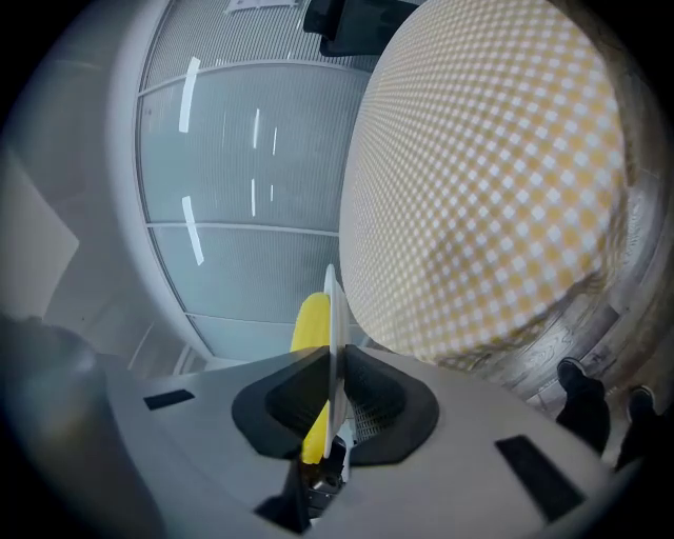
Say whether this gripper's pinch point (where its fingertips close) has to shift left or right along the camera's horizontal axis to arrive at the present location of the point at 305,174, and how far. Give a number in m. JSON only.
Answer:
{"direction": "left", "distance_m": 0.187}

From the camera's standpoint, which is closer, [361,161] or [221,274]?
[361,161]

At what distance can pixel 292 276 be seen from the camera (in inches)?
49.95

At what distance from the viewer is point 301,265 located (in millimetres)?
1225

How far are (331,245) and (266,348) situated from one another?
65.94 inches

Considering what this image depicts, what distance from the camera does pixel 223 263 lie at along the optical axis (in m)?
1.11

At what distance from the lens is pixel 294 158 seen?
802 millimetres

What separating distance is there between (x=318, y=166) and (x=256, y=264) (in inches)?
33.03

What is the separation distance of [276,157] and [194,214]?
0.72m

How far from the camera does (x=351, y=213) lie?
63.4 centimetres

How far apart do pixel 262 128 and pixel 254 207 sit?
48.5 cm

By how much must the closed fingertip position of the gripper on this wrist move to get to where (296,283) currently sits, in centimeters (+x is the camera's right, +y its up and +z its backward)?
(-34.6, -8.0, -120.8)

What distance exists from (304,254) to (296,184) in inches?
19.47

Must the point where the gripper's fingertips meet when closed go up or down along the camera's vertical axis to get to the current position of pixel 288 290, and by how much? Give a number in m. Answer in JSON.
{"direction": "down", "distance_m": 0.139}

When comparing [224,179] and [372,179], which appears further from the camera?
[224,179]

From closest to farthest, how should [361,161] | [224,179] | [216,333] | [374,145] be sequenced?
1. [374,145]
2. [361,161]
3. [224,179]
4. [216,333]

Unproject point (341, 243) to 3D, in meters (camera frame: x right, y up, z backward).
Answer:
(0.017, 0.119, -0.771)

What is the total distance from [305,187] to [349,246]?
55.7 centimetres

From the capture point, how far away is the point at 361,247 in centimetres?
48.6

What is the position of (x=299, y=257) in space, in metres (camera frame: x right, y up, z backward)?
(-0.292, 0.080, -1.180)

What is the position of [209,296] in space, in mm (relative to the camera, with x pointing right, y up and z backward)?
(-1242, -273, -1272)

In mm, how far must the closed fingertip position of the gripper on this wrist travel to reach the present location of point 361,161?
627

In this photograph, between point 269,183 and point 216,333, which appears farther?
point 216,333

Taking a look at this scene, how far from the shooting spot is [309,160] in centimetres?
82.1

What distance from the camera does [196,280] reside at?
3.805 feet

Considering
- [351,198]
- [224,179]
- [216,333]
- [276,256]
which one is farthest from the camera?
[216,333]

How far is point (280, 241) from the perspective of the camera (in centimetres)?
109.2
